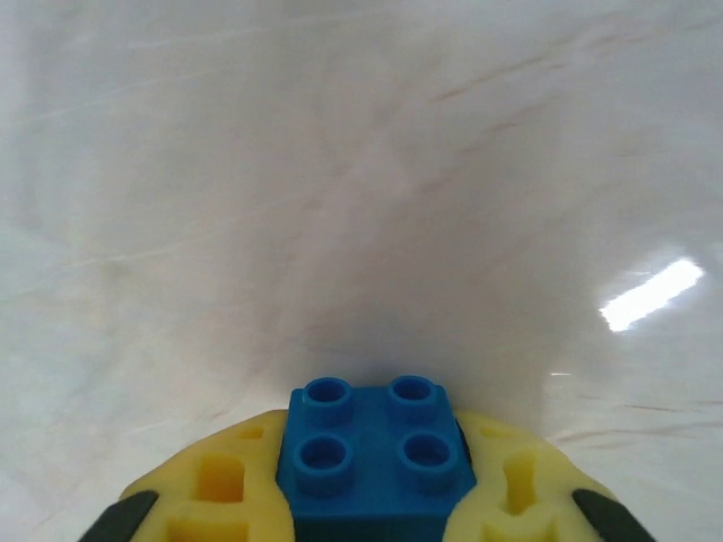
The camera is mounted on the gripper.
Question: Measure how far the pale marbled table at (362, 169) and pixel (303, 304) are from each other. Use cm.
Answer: 3.0 cm.

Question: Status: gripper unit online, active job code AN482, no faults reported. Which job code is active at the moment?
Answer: The active job code is AN482.

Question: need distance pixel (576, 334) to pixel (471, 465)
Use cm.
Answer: 3.1 cm.

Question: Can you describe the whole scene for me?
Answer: A blue toy brick with four round studs is held between two yellow gripper fingers at the bottom of the view. Beyond it is a shiny, pale marbled surface with faint brownish veins. A bright light reflects off the surface on the right, and nothing else is resting on it.

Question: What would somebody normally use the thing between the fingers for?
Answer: It is a toy building brick, normally used for snapping together with other bricks to build things.

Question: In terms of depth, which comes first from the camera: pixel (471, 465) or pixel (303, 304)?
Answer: Pixel (471, 465).

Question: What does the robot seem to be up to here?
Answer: Holding a toy brick

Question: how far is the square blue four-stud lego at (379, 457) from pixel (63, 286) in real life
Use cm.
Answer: 8.4 cm.

